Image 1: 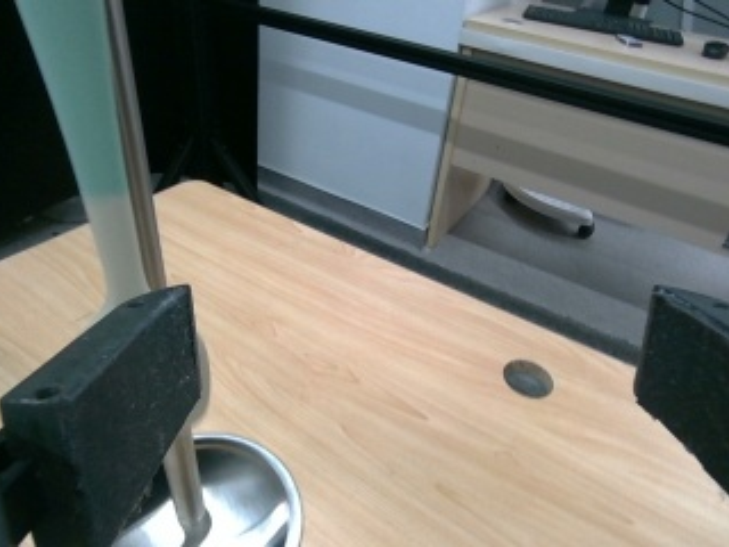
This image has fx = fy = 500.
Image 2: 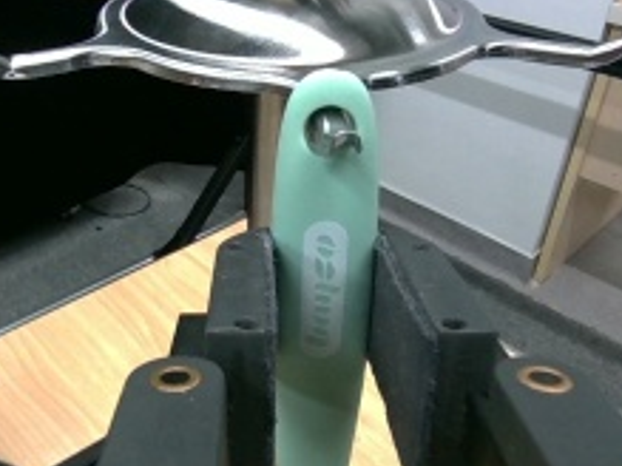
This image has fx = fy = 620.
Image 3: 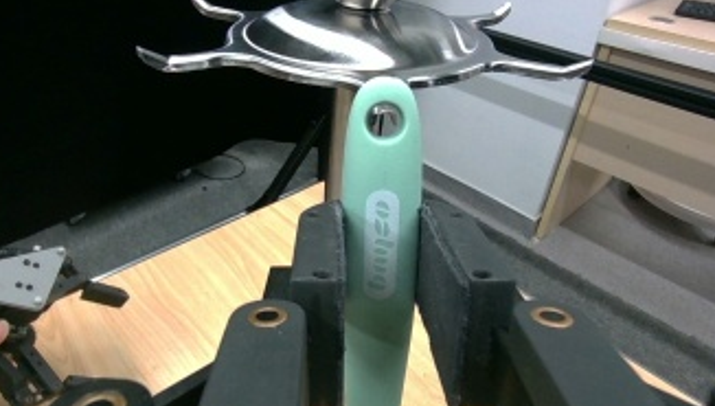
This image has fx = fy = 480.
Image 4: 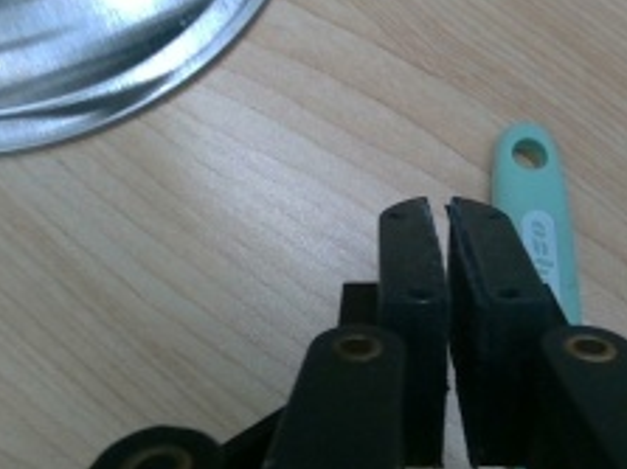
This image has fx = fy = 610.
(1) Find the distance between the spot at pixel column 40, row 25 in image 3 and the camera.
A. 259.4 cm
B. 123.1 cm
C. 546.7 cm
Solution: B
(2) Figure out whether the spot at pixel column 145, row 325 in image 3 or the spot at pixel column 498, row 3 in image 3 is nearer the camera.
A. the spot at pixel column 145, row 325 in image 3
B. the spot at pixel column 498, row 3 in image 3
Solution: A
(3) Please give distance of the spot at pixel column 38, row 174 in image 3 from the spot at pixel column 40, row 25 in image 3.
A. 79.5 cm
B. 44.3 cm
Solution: B
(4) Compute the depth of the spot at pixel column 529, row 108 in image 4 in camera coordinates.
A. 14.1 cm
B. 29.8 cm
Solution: A
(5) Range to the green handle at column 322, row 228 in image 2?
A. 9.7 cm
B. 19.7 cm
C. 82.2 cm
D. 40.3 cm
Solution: A
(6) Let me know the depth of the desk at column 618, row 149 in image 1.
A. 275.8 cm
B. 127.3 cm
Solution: B
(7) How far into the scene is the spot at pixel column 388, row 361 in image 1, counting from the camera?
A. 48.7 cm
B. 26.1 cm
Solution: A
